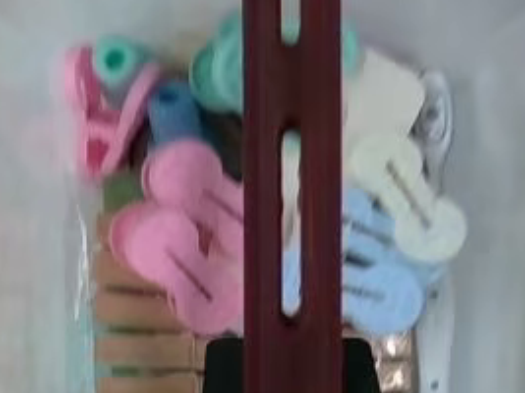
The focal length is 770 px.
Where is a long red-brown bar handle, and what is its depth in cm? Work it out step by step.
Location: (291, 360)
Edge pixels: (245, 169), (340, 168)
Size in the image = √((340 − 245)² + (169 − 168)²) = 95 px
True size ≈ 1.8 cm
Depth = focal length × true size ÷ size in the image = 770 × 1.8 ÷ 95 = 14.6 cm
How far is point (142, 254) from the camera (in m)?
0.272
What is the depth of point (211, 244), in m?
0.276
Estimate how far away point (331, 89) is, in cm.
15.1
